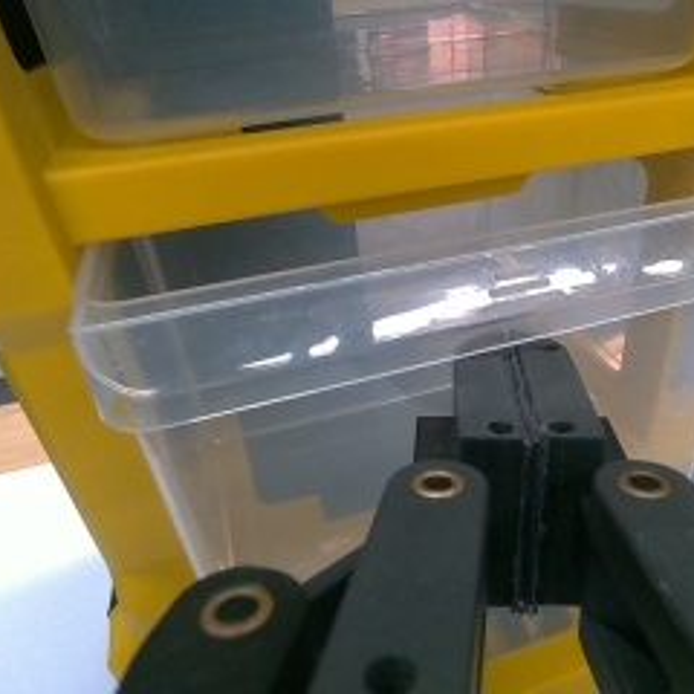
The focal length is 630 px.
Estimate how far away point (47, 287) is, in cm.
9.1
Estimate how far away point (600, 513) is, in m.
0.07
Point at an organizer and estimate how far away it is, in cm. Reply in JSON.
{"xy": [169, 67], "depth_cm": 9.4}
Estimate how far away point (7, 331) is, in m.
0.09
